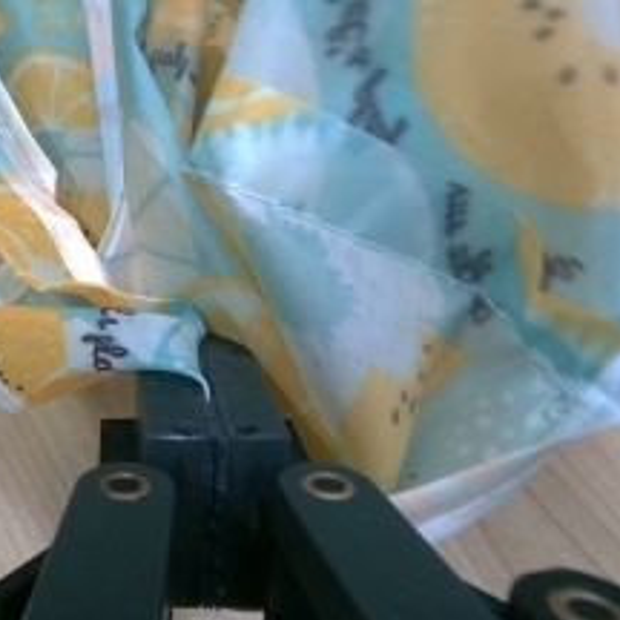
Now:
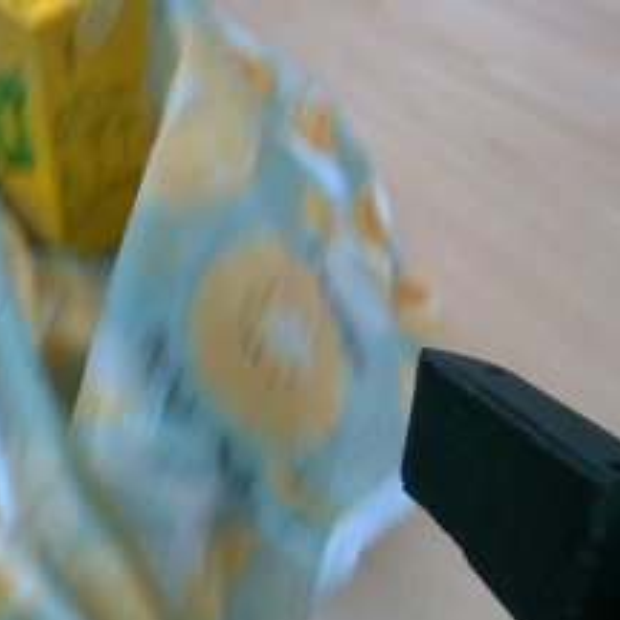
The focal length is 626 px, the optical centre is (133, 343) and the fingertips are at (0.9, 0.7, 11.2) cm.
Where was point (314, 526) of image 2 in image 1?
[570, 354]
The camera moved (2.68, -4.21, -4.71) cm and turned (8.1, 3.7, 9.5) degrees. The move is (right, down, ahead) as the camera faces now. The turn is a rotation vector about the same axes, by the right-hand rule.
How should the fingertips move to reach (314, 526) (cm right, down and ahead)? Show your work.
In image 1: (570, 354)
Lens distortion: small
With the camera's turn undone = (570, 354) rotated by (-8.1, -3.7, -9.5) degrees = (517, 374)
Disparity in x = 517 - 314 = 203 px
Pixels from centre = 517 - 133 = 384 px
Depth = (focal length · move right - pixels from centre · move ahead) / disparity = (626 · 2.68 - 384 · (-4.71)) / 203 = (1677.68 - (-1808.64)) / 203 = 3486.32 / 203 = 17.2 cm
Right of the camera = (x - centre x) · depth / focal length = (314 - 133) · 17.2 / 626 = 5.0 cm
Down from the camera = (y - centre y) · depth / focal length = (526 - 343) · 17.2 / 626 = 5.0 cm
From the fingertips = (right, down, depth) - fingertips = (5.0, 5.0, 17.2) - (0.9, 0.7, 11.2) = (4.1, 4.3, 6.0) cm
Between the fingers? no
